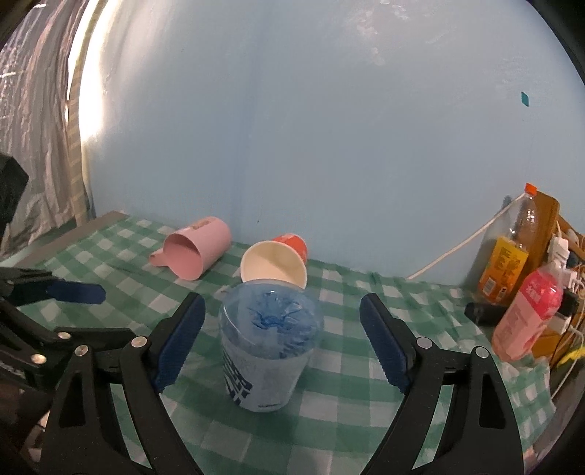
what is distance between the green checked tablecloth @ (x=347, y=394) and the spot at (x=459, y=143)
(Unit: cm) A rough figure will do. 43 cm.
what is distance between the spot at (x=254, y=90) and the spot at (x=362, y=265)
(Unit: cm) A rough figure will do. 38 cm.
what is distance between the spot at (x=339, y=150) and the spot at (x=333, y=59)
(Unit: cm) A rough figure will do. 17 cm.
